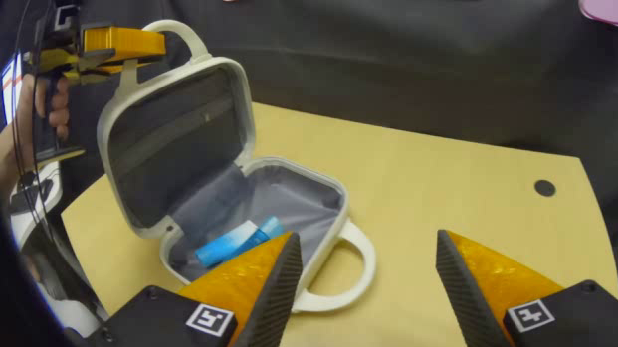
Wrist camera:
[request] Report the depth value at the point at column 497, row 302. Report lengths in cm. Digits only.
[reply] 8.6
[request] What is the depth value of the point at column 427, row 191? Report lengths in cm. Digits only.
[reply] 58.2
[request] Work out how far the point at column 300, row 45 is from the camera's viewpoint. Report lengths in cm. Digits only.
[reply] 81.7
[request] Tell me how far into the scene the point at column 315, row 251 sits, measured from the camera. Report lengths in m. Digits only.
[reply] 0.422
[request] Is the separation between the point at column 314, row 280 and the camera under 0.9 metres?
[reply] yep
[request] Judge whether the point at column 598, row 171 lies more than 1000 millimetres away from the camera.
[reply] nope
